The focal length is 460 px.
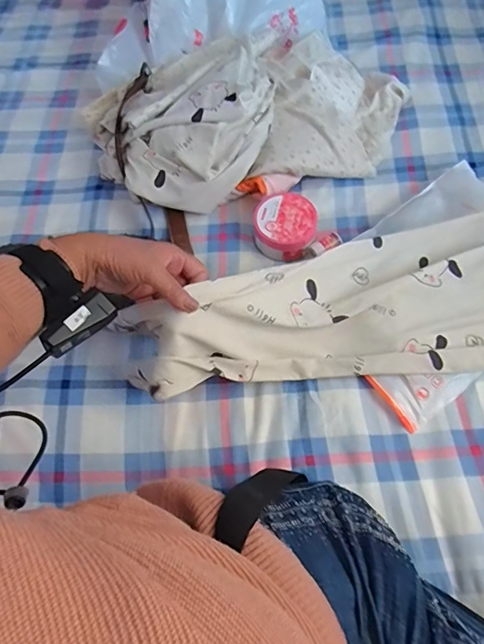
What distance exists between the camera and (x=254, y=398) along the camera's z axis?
1.877 feet

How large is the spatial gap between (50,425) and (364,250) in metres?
0.451

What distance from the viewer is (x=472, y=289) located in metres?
0.596

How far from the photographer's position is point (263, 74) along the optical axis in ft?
2.330

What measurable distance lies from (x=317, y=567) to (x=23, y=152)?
757 mm

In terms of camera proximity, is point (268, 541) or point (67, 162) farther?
point (67, 162)

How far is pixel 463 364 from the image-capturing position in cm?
57.2

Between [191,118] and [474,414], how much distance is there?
546mm

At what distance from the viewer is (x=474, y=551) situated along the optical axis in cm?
48.7

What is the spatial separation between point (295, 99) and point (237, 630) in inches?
27.53

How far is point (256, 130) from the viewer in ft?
2.207

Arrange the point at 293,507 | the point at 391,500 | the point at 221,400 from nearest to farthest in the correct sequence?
the point at 293,507
the point at 391,500
the point at 221,400

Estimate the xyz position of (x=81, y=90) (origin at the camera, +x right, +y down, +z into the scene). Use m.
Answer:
(-0.294, -0.423, 0.847)

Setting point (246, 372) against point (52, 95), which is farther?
point (52, 95)

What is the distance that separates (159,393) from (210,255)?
0.253m

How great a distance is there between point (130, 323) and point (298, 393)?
0.221 metres

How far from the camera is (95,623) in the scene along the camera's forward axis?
6.20 inches

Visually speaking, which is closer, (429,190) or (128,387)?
(128,387)

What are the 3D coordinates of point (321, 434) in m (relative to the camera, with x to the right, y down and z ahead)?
(0.095, 0.134, 0.554)

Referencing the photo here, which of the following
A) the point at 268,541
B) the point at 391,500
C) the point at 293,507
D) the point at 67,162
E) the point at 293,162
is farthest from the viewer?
the point at 67,162

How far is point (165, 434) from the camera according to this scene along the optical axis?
21.78 inches

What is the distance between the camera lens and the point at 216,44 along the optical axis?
0.783m

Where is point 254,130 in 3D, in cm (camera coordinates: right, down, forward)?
(1.7, -27.7, 67.0)
